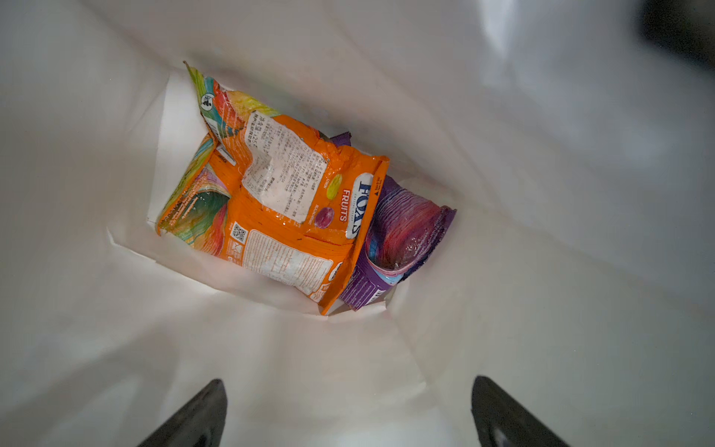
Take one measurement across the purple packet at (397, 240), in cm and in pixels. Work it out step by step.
Real size ~ 10.2 cm
Edge pixels: (364, 305), (420, 196)
Apparent size = sqrt((420 - 364)**2 + (305 - 196)**2) = 123 px
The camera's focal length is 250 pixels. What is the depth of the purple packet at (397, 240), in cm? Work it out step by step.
Depth = focal length * real size / apparent size = 250 * 10.2 / 123 = 20.7 cm
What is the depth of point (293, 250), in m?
0.197
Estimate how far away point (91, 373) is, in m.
0.148
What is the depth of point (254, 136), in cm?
18.4
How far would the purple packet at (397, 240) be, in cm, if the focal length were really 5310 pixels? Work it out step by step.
Depth = focal length * real size / apparent size = 5310 * 10.2 / 123 = 440.3 cm
